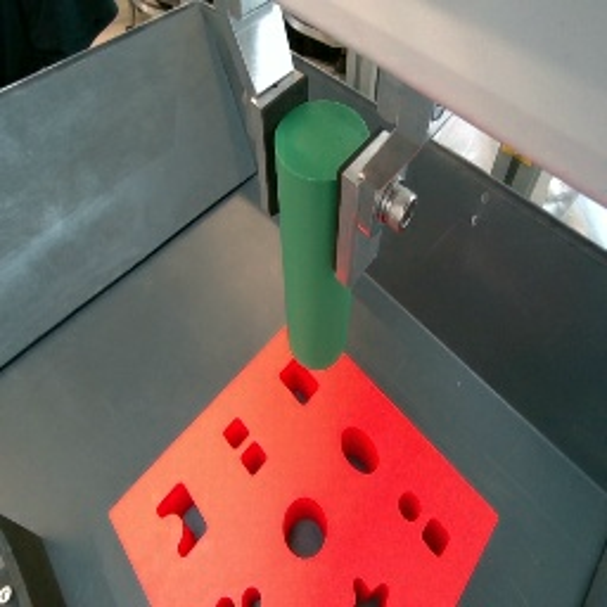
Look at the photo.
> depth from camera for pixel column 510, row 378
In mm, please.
381mm
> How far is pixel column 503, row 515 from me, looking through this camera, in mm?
344mm
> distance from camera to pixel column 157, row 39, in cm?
50.2cm
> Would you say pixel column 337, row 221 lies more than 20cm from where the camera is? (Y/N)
N
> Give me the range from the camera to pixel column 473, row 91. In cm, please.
6.8cm
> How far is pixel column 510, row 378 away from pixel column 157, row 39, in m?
0.542m
